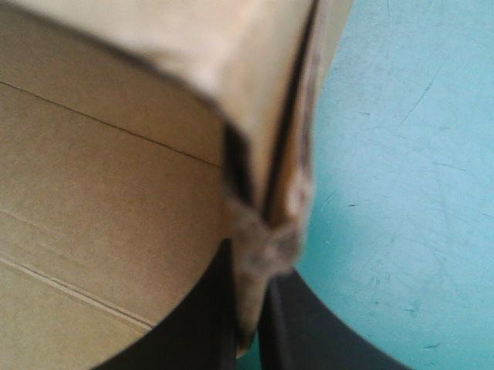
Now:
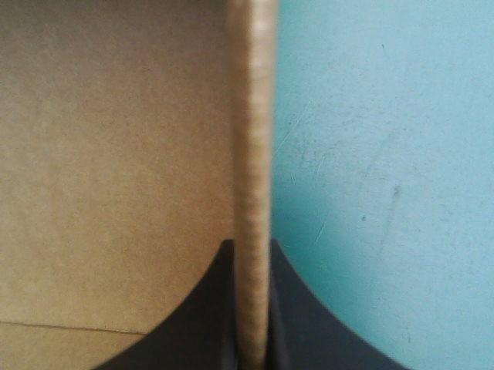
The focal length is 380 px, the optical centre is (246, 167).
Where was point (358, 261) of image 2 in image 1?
[479, 139]
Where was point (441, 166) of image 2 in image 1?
out of view
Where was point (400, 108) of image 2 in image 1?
out of view
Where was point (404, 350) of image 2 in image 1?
out of view
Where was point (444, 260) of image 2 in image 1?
out of view
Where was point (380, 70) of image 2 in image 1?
out of view
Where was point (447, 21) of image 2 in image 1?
out of view
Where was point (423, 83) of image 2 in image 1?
out of view
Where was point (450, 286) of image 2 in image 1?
out of view
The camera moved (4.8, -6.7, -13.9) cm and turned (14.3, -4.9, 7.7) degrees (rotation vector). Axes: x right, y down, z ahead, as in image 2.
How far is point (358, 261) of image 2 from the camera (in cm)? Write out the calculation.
Match in image 1: (479, 139)
Lens distortion: small
Without the rotation = (479, 139) rotated by (-14.3, 4.9, -7.7) degrees = (527, 200)
Disparity in x = 527 - 358 = 169 px
Pixels from centre = 527 - 246 = 281 px
Depth = (focal length * move right - pixels from centre * move ahead) / disparity = (380 * 4.8 - 281 * (-13.9)) / 169 = (1824 - (-3905.9)) / 169 = 5729.9 / 169 = 33.9 cm
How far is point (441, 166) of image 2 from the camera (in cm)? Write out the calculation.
Match in image 1: out of view, so can't triangulate
Depth by eye ~ 34.4 cm
